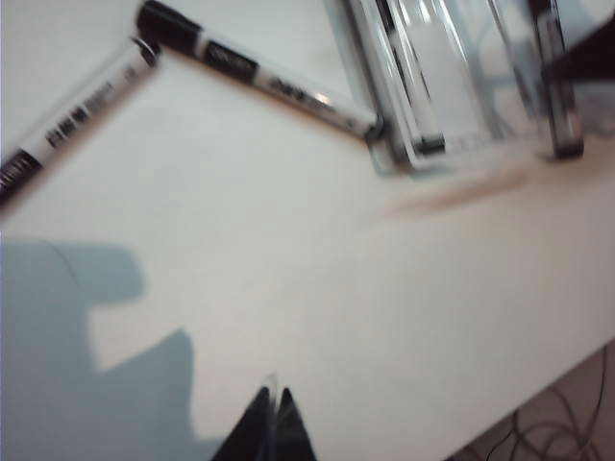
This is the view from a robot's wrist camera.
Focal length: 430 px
(1) Does the marker @ (135, 61) lie on the left-hand or right-hand side of the gripper? Reply in plain English.
Solution: The marker @ (135, 61)? left.
(2) up or down, tool frame, gripper line to the marker @ (135, 61), how far
Reply in plain English.
Solution: I'd say 5 cm up.
(3) How far forward of the tool tip is the marker @ (135, 61), along the tool axis? Reply in plain English.
Solution: It's 16 cm.
